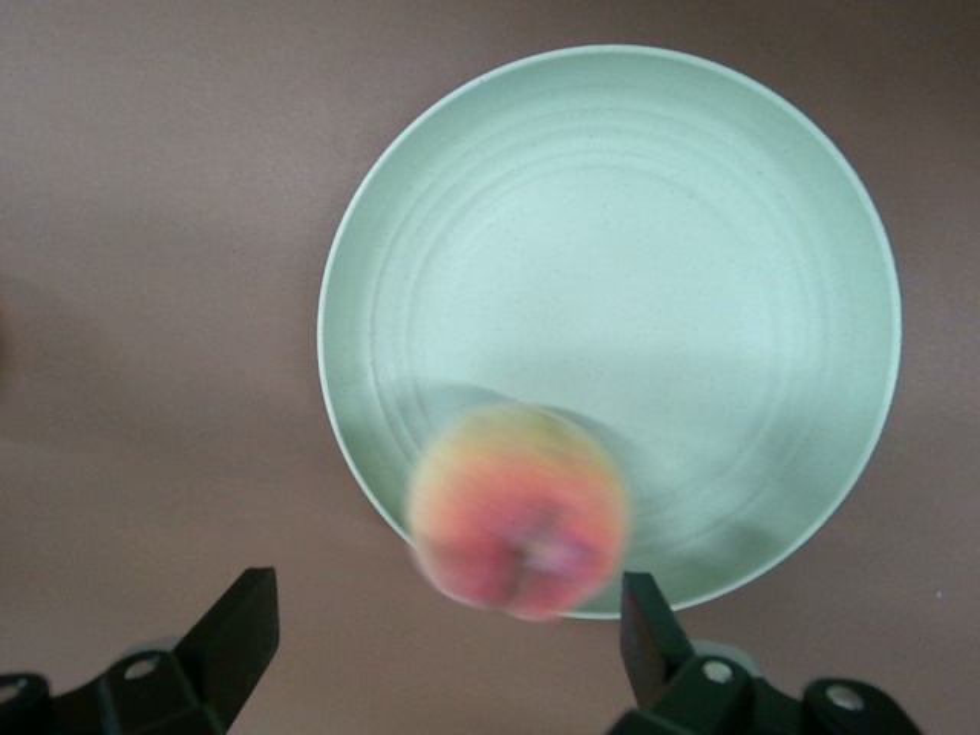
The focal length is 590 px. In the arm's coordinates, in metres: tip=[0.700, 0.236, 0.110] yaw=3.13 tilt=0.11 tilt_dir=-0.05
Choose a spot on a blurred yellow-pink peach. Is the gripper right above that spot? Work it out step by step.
Blurred yellow-pink peach: pixel (518, 509)
Spot straight below the gripper: (478, 516)
Offset right in the picture: about 0.015 m
Offset up in the picture: about 0.002 m
Picture right, in the arm's axes = (cos(yaw), sin(yaw)) = (cos(3.13), sin(3.13)) = (-1.000, 0.012)
Picture up, in the arm's axes = (-sin(yaw), cos(yaw)) = (-0.012, -1.000)
Move = offset right * picture right + offset up * picture up = 0.015 * (-1.000, 0.012) + 0.002 * (-0.012, -1.000) = (-0.015, -0.002) m
New position = tip + move = (0.700, 0.236) + (-0.015, -0.002) = (0.685, 0.234) m
Length of the move = sqrt((-0.015)^2 + (-0.002)^2) = 0.015 m
Lined up (within 0.02 m)? 0.015 < 0.02, so yes
